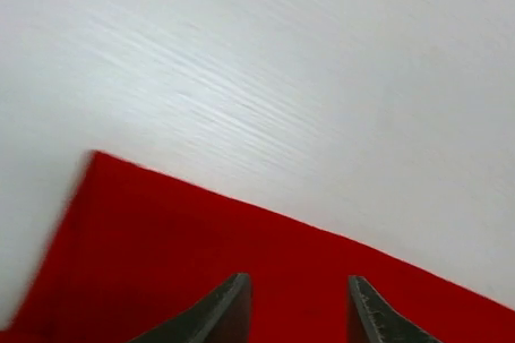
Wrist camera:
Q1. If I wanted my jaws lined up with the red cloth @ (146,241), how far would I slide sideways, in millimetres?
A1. Left by 82 millimetres

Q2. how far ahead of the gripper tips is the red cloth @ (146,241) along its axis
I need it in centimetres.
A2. ~6 centimetres

